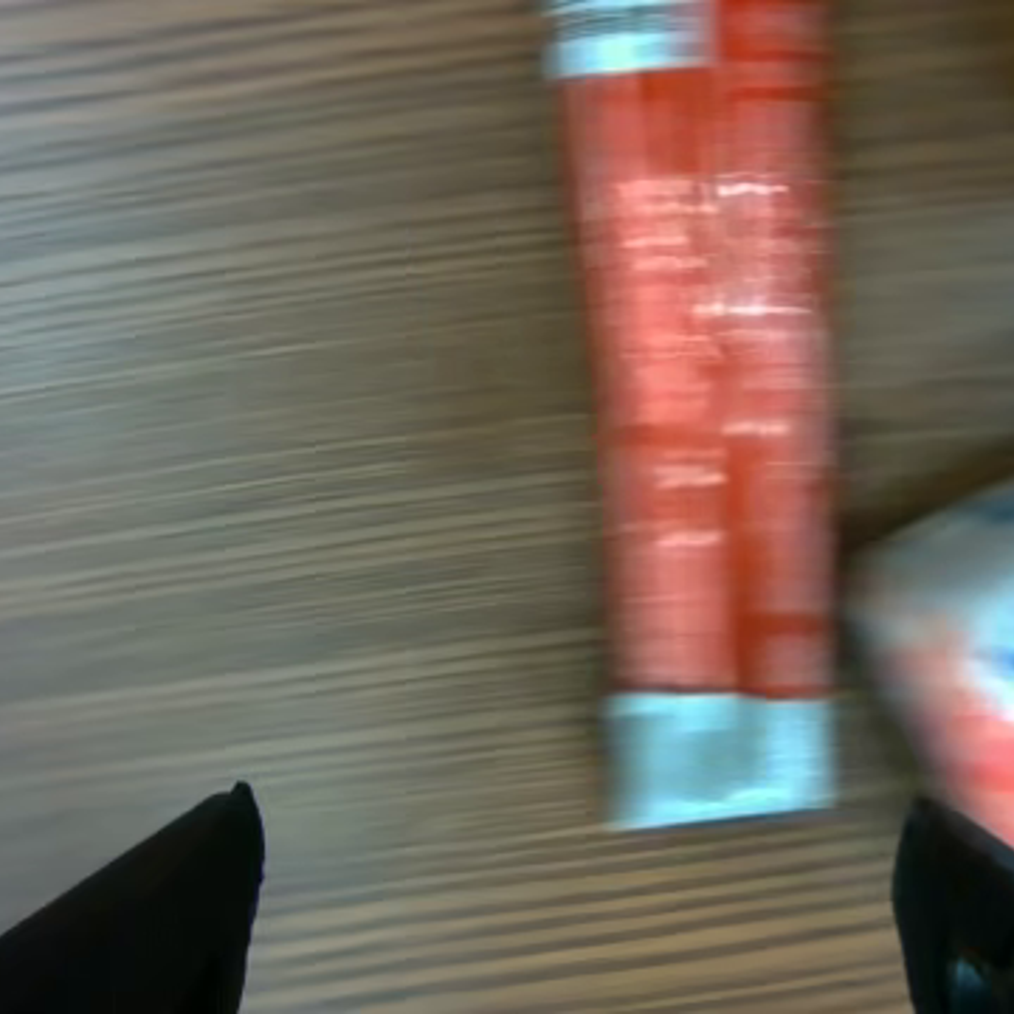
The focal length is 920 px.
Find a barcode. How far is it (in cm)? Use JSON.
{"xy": [663, 43], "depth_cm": 10.6}
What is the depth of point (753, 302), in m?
0.114
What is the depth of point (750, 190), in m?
0.110
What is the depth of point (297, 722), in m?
0.145
